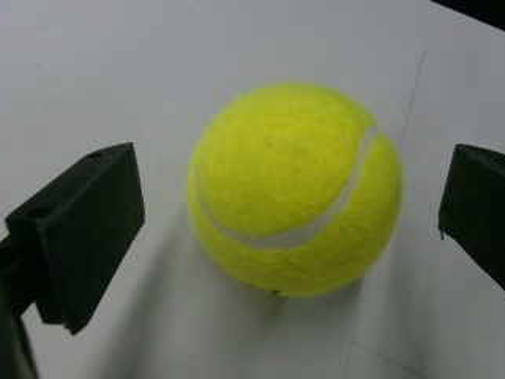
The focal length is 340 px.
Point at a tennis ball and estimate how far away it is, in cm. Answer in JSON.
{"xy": [295, 174], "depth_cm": 8.0}
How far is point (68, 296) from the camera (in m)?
0.065
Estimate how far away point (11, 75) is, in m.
0.150
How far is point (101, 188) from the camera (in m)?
0.076
